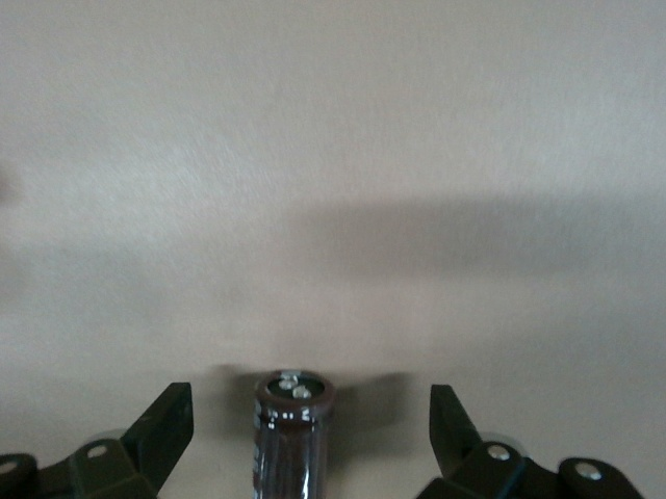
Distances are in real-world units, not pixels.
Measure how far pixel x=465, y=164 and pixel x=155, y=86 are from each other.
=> Estimated: 12.1 centimetres.
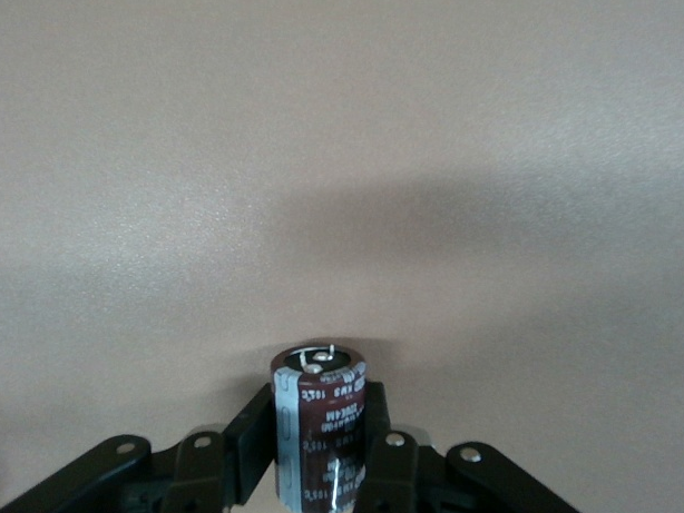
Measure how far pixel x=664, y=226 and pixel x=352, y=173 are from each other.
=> Estimated: 11.7 centimetres.
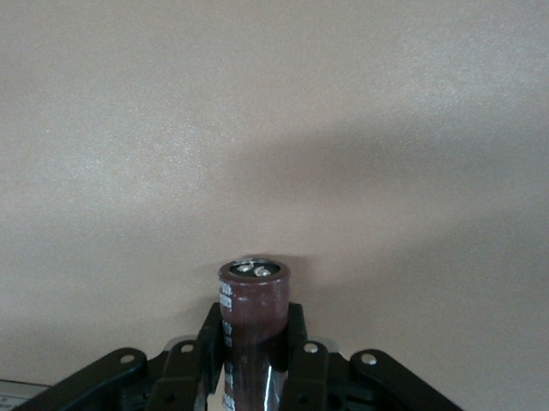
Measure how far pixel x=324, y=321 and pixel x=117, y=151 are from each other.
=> Estimated: 12.8 centimetres.
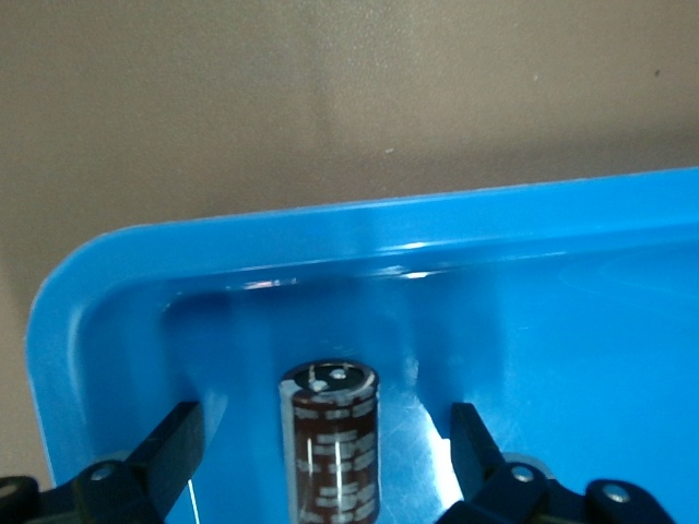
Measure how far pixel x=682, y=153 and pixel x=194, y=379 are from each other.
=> Estimated: 17.9 centimetres.
